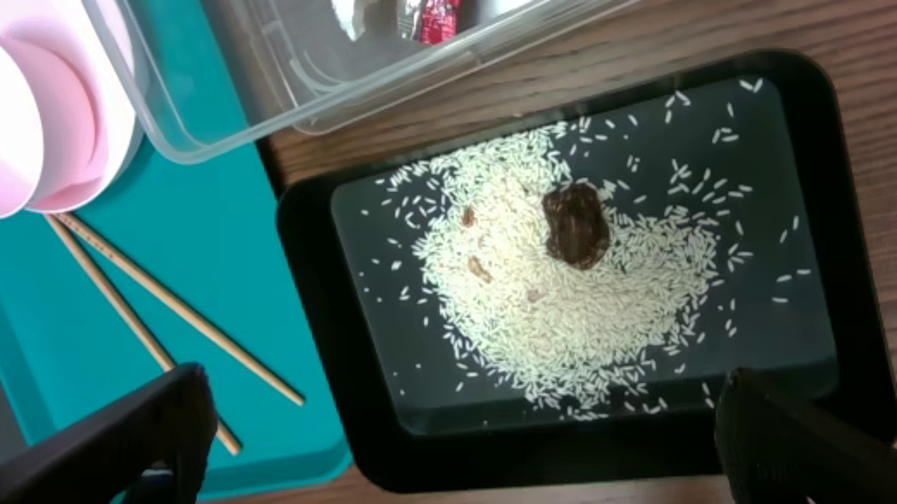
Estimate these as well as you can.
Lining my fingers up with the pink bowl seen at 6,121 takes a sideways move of 12 inches left.
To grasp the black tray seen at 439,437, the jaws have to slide left.
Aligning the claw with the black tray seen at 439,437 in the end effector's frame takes 1 inch left and 8 inches down.
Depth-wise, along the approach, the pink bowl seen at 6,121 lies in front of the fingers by 11 inches.
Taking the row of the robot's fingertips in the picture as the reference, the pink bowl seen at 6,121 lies above it.
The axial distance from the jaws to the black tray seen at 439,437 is 7 inches.
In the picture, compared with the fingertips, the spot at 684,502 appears lower.
